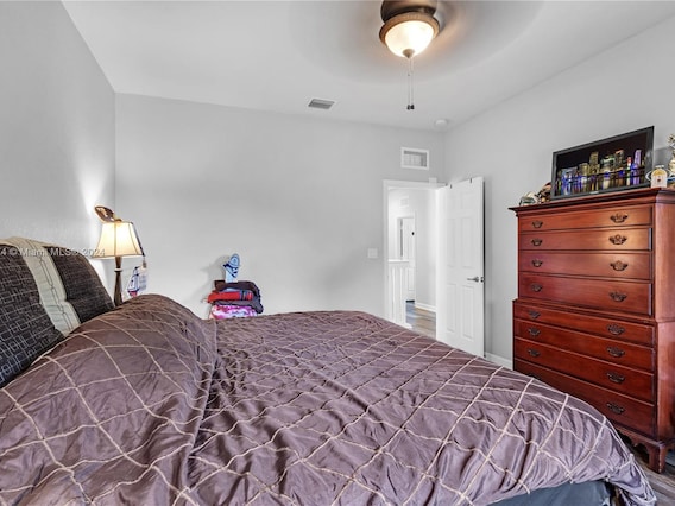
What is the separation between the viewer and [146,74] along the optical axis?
115 inches

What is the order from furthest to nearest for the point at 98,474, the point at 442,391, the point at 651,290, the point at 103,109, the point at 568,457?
the point at 103,109 > the point at 651,290 > the point at 442,391 > the point at 568,457 > the point at 98,474

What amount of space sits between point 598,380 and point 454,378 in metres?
1.67

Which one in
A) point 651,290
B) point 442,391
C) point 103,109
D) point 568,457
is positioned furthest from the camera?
point 103,109

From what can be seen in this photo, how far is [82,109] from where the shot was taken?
2.36 m

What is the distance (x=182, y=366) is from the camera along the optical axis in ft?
3.88

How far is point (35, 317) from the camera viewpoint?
3.41 feet

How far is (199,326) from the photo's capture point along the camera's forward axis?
67.6 inches

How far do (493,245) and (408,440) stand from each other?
3.29m

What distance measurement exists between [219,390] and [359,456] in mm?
609

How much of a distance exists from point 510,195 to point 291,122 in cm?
243

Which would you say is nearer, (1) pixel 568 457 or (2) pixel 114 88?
(1) pixel 568 457

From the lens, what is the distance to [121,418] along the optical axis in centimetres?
88

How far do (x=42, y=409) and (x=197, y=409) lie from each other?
38cm

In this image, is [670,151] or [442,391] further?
[670,151]

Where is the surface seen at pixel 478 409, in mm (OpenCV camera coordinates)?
(430, 477, 1085)

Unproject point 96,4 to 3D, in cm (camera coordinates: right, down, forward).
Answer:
(-143, -148, 208)

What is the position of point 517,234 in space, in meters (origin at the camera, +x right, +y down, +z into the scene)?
(1.61, -0.17, 3.19)

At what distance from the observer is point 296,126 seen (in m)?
3.91

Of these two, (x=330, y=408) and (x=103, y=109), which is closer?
(x=330, y=408)

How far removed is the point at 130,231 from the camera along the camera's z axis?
2.59 metres

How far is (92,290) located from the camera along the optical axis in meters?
1.54

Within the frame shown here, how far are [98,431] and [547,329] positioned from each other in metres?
2.84
